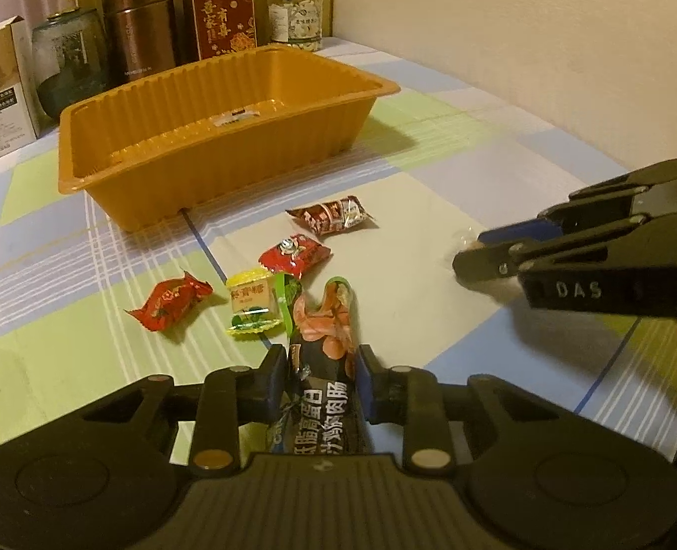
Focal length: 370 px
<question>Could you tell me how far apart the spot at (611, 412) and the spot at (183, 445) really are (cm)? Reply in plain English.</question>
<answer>The real-world distance between the spot at (611, 412) and the spot at (183, 445) is approximately 21.8 centimeters.</answer>
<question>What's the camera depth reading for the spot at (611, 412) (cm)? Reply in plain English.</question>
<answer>The distance between the camera and the spot at (611, 412) comes out to 15.4 centimeters.</answer>
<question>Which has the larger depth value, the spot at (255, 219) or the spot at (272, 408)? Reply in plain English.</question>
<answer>Of the spot at (255, 219) and the spot at (272, 408), the one with the larger depth is the spot at (255, 219).</answer>
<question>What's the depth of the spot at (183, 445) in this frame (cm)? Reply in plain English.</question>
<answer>The depth of the spot at (183, 445) is 14.2 centimeters.</answer>
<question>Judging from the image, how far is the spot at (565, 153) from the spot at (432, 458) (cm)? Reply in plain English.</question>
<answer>The distance from the spot at (565, 153) to the spot at (432, 458) is 42.7 centimeters.</answer>
